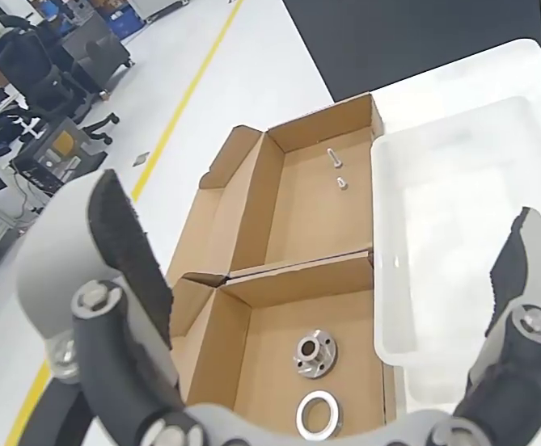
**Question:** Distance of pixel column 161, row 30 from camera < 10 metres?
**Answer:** Yep

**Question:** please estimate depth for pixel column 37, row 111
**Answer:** 3.12 metres

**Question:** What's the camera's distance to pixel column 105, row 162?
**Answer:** 3.20 metres

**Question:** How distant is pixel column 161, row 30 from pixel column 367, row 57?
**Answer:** 4.96 metres

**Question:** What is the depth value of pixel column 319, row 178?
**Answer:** 0.67 metres

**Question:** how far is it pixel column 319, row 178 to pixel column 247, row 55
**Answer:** 2.92 metres

